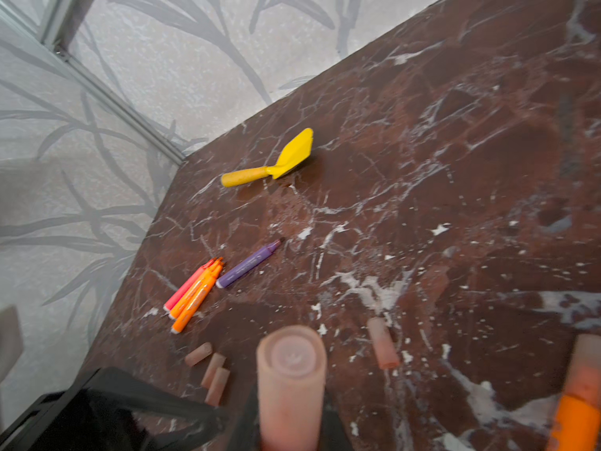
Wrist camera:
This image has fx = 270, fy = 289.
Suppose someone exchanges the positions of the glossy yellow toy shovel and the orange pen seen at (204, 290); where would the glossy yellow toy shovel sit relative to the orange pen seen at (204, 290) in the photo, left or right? Left
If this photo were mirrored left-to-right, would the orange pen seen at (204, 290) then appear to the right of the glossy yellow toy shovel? Yes
